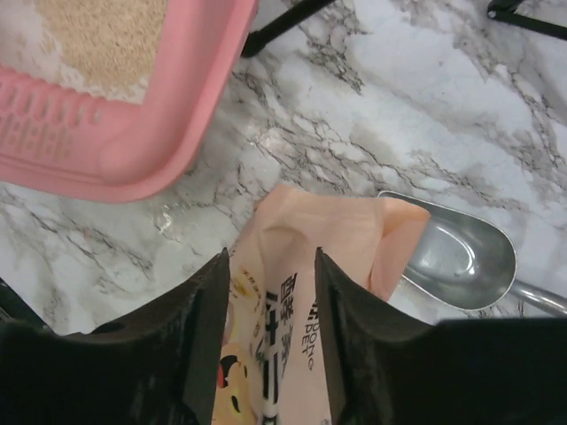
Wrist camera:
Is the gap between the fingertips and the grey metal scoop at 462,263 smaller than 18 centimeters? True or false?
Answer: false
